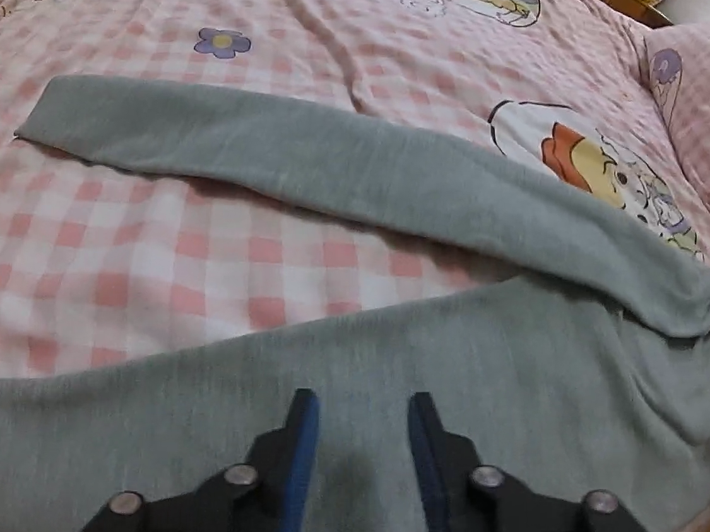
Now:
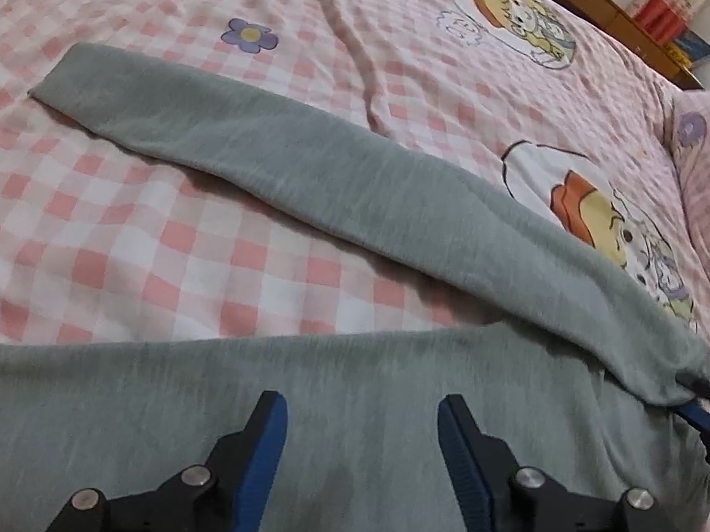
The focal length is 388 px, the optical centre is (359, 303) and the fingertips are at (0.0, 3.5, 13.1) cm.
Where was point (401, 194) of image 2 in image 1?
[400, 170]
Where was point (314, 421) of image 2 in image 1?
[358, 398]
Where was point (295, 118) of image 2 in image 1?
[285, 113]
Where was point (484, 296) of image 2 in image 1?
[496, 255]
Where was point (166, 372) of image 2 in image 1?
[207, 374]
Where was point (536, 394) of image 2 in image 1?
[562, 342]
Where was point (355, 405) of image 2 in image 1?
[393, 377]
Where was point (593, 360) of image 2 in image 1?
[610, 301]
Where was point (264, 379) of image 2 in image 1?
[303, 365]
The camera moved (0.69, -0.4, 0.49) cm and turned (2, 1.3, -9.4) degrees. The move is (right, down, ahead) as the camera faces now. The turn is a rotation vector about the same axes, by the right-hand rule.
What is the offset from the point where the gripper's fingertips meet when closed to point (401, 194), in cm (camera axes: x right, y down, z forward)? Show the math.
Match in image 1: (400, 170)
Lens distortion: too large to triangulate
Depth by eye ≈ 21.6 cm
Right of the camera ≈ 2.4 cm
Down from the camera ≈ -6.3 cm
Offset = (right, down, depth) - fingertips = (2.4, -6.3, 21.6) - (0.0, 3.5, 13.1) = (2.4, -9.8, 8.5) cm
If I closed now, would that point be between the fingertips? no
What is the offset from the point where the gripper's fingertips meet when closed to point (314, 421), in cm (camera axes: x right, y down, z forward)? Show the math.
Match in image 1: (358, 398)
Lens distortion: small
With the camera's turn undone = (358, 398) rotated by (-2, -1.3, 9.4) degrees = (332, 410)
Parallax in x = 332 - 314 = 18 px
Pixels from centre = 332 - 359 = -27 px
Depth = (focal length × move right - pixels from centre × move ahead) / parallax = (388 × 0.69 - (-27) × 0.49) / 18 = (267.72 - (-13.23)) / 18 = 280.95 / 18 = 15.6 cm
Right of the camera ≈ -1.9 cm
Down from the camera ≈ 4.9 cm
Offset = (right, down, depth) - fingertips = (-1.9, 4.9, 15.6) - (0.0, 3.5, 13.1) = (-1.9, 1.4, 2.5) cm
If I closed now, would that point be between the fingertips? no
